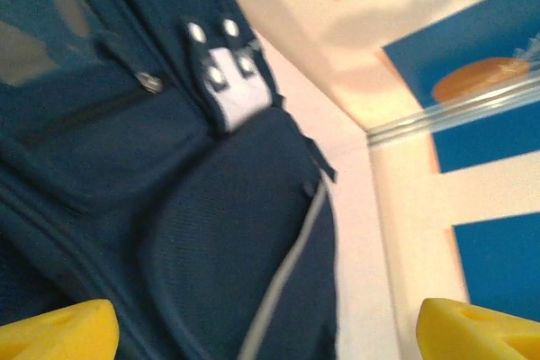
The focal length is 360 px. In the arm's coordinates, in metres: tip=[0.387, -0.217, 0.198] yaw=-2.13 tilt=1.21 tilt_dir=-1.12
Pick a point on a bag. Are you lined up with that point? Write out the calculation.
Bag: pixel (198, 240)
Spot straight below the gripper: (81, 333)
Gap right in the image ≈ 0.056 m
Gap up in the image ≈ 0.053 m
Image right, in the arm's axes = (cos(yaw), sin(yaw)) = (cos(-2.13), sin(-2.13)) = (-0.531, -0.848)
Image up, in the arm's axes = (-sin(yaw), cos(yaw)) = (0.848, -0.531)
Move = gap right × image right + gap up × image up = 0.056 × (-0.531, -0.848) + 0.053 × (0.848, -0.531) = (0.015, -0.076) m
New position = tip + move = (0.387, -0.217) + (0.015, -0.076) = (0.402, -0.293) m
Distance to move = √(0.015² + (-0.076)²) = 0.077 m
Lined up (within 0.02 m)? 0.077 ≥ 0.02, so no
